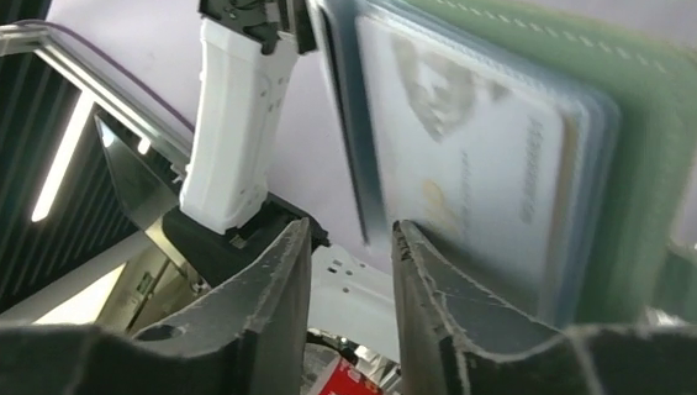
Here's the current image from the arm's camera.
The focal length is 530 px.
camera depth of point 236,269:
17.9 inches
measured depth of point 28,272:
154.3 inches
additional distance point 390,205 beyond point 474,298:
2.4 inches
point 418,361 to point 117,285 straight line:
203.9 inches
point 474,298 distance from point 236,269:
15.2 inches
